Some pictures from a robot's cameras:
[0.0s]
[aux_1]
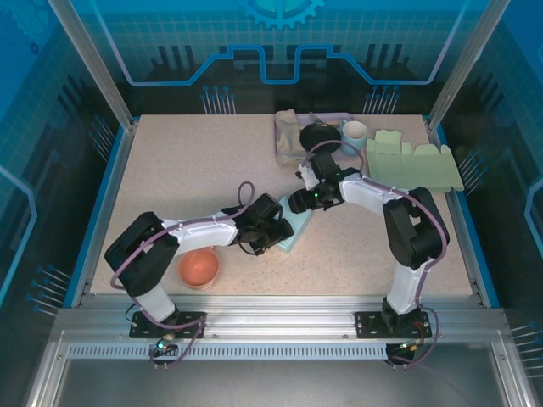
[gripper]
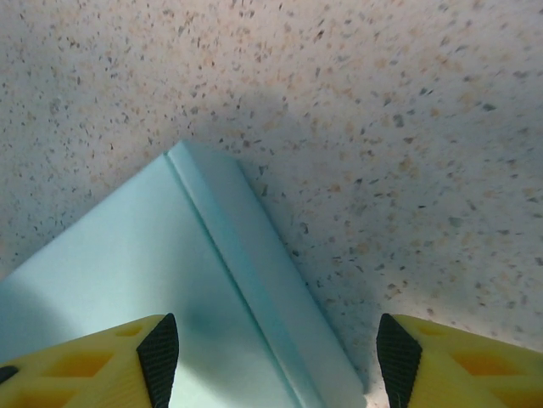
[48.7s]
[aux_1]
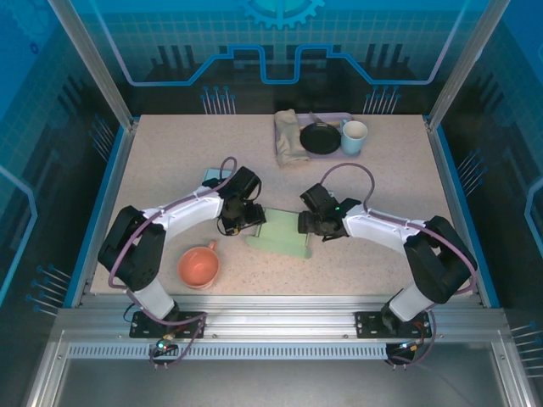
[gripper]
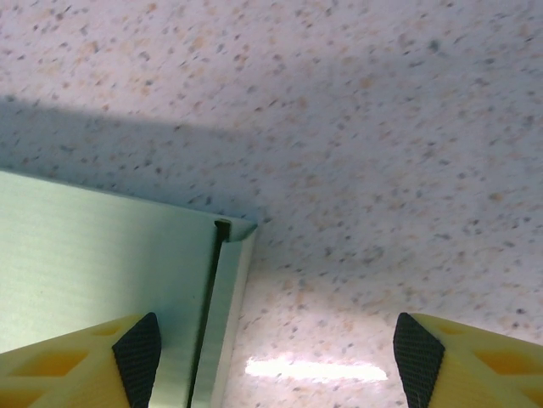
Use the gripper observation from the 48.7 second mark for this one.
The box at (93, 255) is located 7.1 centimetres from the end effector's fingertips.
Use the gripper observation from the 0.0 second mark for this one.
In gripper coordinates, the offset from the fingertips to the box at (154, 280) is 4.0 centimetres left, 0.4 centimetres up and 1.7 centimetres forward.
